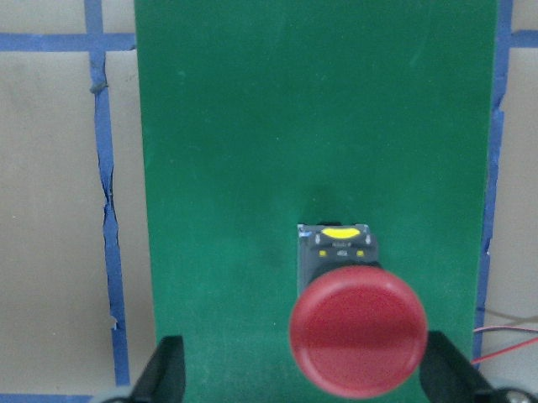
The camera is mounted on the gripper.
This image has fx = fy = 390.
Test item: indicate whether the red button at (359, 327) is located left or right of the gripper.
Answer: right
